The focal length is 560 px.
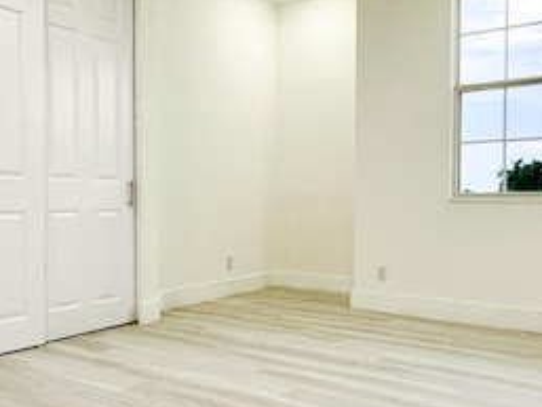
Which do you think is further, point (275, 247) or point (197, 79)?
point (275, 247)

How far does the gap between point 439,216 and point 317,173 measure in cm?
154

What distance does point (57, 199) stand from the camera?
11.0ft

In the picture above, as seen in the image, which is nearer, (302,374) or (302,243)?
(302,374)

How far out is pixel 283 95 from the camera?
5426mm

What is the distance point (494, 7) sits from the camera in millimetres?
3805

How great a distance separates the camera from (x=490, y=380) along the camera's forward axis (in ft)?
8.45

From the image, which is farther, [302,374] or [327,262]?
[327,262]

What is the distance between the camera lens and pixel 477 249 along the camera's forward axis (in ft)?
12.5

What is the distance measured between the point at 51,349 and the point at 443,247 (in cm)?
263

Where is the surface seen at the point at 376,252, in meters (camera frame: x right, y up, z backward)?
(0.81, -0.37, -4.23)

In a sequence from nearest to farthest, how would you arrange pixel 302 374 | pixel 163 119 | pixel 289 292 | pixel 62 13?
pixel 302 374, pixel 62 13, pixel 163 119, pixel 289 292

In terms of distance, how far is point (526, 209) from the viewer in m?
3.63

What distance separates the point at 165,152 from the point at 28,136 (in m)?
1.31

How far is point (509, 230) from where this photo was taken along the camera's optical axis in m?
3.68

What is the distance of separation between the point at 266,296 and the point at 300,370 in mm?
2171

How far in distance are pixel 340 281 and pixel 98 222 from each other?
7.78 feet

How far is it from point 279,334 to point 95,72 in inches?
79.9

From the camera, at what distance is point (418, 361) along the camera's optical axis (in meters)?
2.89

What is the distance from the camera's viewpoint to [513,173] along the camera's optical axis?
12.2ft

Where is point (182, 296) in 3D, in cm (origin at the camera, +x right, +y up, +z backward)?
(-70, -74, -448)

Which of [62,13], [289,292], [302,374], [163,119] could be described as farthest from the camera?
[289,292]

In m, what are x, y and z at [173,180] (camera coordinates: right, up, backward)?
(-0.76, 0.18, -4.44)
